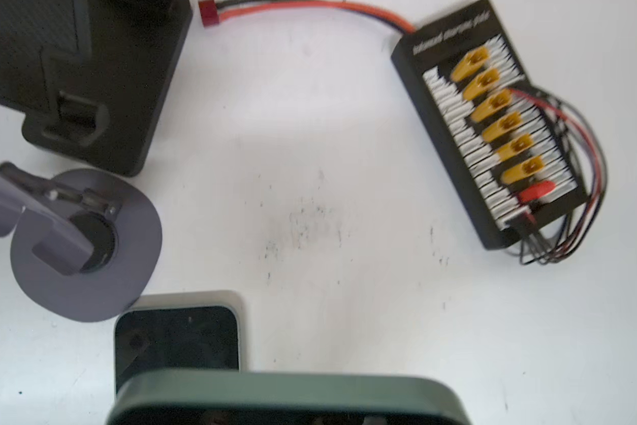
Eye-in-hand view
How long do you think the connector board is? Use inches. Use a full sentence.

From one end to the other, the connector board is roughly 5.6 inches.

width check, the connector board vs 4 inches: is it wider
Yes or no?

No.

